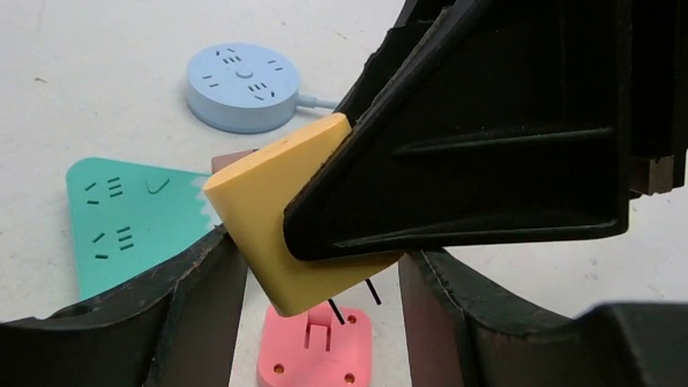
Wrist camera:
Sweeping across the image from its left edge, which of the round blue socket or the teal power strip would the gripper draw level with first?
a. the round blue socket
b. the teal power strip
b

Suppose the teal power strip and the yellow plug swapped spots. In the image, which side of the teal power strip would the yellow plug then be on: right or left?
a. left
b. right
a

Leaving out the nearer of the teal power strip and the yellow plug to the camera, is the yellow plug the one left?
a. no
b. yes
a

